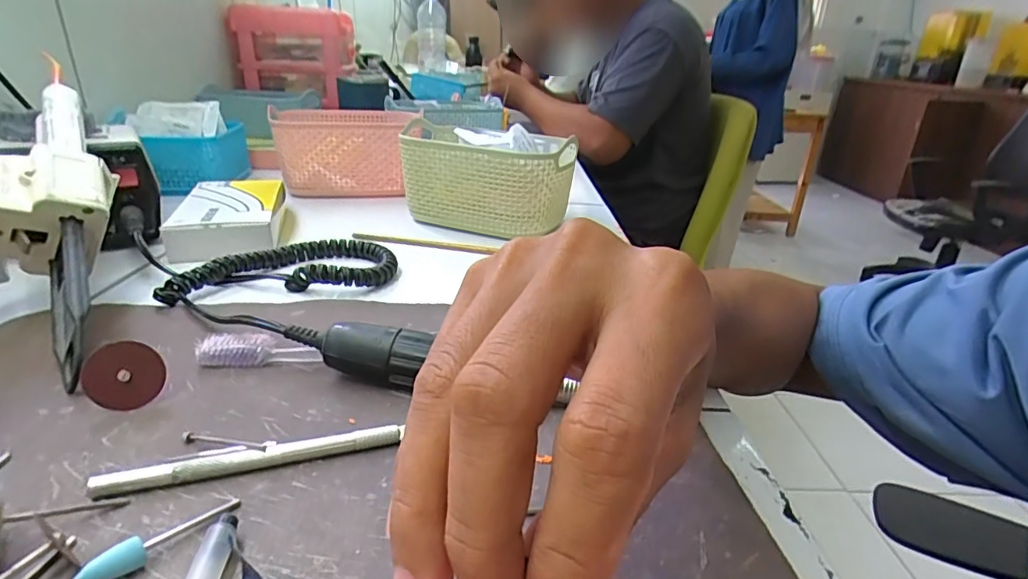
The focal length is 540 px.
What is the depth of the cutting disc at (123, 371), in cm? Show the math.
Edges: (80, 375), (167, 375)
Physical size: about 4.1 cm
Size in the image = 167 - 80 = 87 px
Depth = focal length * physical size / size in the image = 540 * 4.1 / 87 = 25.4 cm
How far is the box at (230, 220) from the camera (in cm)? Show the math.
Edges: (161, 226), (282, 219)
Physical size: about 10.9 cm
Size in the image = sqrt((282 - 161)^2 + (226 - 219)^2) = 121 px
Depth = focal length * physical size / size in the image = 540 * 10.9 / 121 = 48.6 cm
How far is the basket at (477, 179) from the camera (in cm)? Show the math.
Edges: (401, 168), (571, 192)
Physical size: about 17.1 cm
Size in the image = sqrt((571 - 401)^2 + (192 - 168)^2) = 172 px
Depth = focal length * physical size / size in the image = 540 * 17.1 / 172 = 53.7 cm
